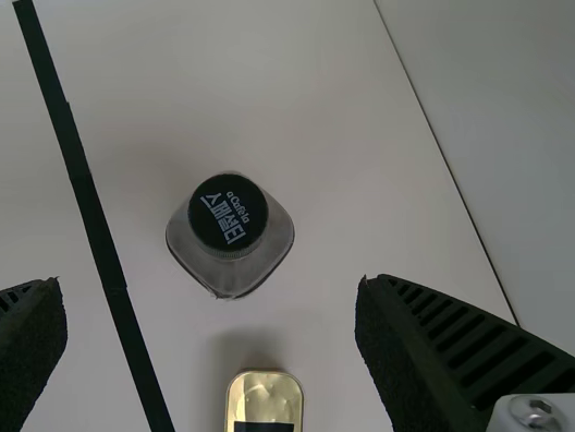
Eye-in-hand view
**What would you say the width of the black cap at pixel (227,207) is? (in centimetres)**
3.7 centimetres

**Nearer to camera: the black cap at pixel (227,207), or the can at pixel (264,430)?**
the black cap

**Can you measure the black cap at pixel (227,207) to the can at pixel (264,430)? (in centimetres)**
17.9 centimetres

